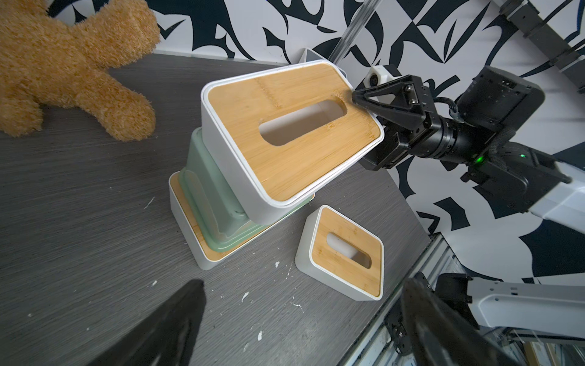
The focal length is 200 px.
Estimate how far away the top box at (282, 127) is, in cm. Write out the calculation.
Physical size ≈ 12.6 cm
Opposite edges: (244, 75), (324, 184)
Size in the image = √((324 - 244)² + (184 - 75)²) = 135 px
Depth = focal length × physical size / size in the image = 200 × 12.6 / 135 = 18.7 cm
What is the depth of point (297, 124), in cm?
21.1
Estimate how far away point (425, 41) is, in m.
0.629
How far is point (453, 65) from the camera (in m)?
0.594
